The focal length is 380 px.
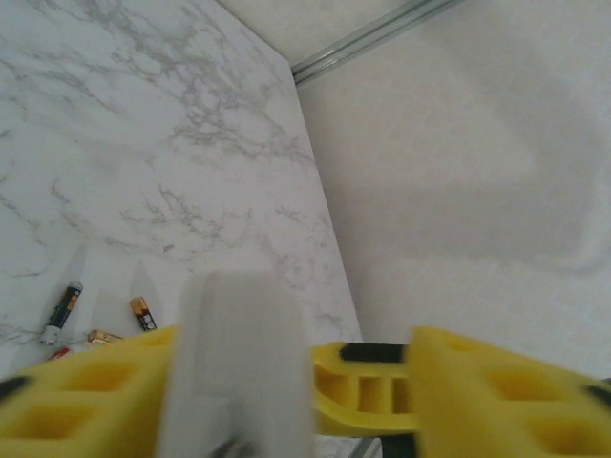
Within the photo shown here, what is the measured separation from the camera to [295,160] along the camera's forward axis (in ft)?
2.18

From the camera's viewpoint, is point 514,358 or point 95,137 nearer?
point 514,358

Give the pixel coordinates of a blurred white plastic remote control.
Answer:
[237, 367]

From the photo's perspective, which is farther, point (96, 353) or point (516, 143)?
point (516, 143)

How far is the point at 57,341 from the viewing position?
242 millimetres

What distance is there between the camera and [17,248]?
239 mm

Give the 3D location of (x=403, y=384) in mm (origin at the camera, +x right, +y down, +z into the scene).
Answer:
(31, 50, 118)

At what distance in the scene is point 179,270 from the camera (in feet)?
1.16

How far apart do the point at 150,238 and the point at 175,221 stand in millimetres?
38

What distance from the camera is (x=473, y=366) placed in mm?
70

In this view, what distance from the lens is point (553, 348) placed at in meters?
0.61

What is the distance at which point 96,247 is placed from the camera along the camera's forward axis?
286 mm

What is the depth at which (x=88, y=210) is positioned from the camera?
11.39 inches

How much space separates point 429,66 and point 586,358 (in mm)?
577

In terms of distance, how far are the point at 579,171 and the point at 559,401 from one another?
0.69 metres

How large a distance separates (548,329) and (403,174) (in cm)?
36.6

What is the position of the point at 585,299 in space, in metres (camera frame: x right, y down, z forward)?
(0.451, 0.115, 0.593)
